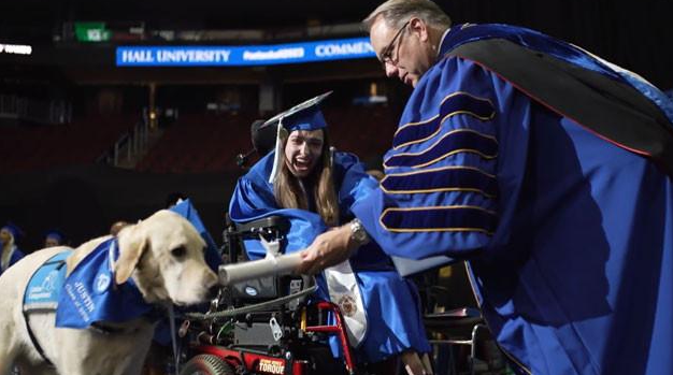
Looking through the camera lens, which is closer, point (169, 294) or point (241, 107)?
point (169, 294)

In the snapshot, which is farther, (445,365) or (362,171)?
(445,365)

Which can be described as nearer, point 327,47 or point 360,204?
point 360,204

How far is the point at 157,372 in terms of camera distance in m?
7.25

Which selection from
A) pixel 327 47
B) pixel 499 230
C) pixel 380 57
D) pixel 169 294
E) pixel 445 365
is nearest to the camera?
pixel 499 230

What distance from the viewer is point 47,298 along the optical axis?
136 inches

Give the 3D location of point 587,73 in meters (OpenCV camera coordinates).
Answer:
(0.58, -0.27, 1.93)

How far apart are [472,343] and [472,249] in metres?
2.80

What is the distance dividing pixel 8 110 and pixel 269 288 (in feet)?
76.2

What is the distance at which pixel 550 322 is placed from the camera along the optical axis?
72.1 inches

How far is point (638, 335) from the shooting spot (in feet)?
5.84

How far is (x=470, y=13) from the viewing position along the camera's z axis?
1208cm

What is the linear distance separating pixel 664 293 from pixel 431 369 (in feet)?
6.90

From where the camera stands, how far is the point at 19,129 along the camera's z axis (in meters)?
23.2

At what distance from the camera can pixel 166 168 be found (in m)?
20.6

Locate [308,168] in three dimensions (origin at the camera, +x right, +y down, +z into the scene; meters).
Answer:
(-0.15, -0.10, 4.32)

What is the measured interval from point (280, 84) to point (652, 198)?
961 inches

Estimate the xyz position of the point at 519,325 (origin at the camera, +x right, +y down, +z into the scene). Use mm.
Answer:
(427, 320, 1921)

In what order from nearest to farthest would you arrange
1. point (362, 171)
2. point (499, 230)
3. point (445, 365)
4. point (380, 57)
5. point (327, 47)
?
point (499, 230), point (380, 57), point (362, 171), point (445, 365), point (327, 47)

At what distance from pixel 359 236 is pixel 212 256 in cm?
152

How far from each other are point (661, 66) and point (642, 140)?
8.48 metres

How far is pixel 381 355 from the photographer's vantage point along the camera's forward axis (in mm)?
3687

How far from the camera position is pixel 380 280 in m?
3.78
